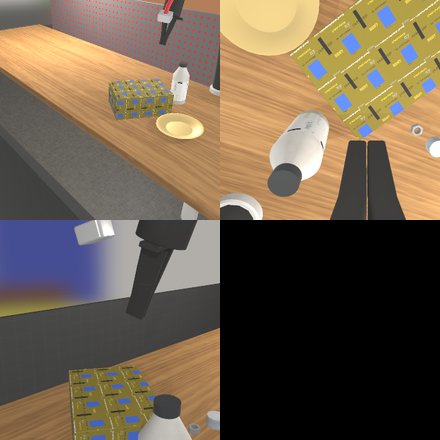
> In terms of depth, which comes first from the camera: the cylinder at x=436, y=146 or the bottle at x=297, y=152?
the bottle
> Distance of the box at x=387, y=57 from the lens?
23.3 cm
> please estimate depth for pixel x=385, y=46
23.0 cm
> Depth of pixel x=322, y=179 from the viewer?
38.1 cm
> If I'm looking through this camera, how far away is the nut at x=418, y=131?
33.7 cm
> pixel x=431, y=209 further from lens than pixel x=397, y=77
yep
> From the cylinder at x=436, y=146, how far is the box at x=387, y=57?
20.4 cm
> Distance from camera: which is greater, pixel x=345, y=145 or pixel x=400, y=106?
pixel x=345, y=145
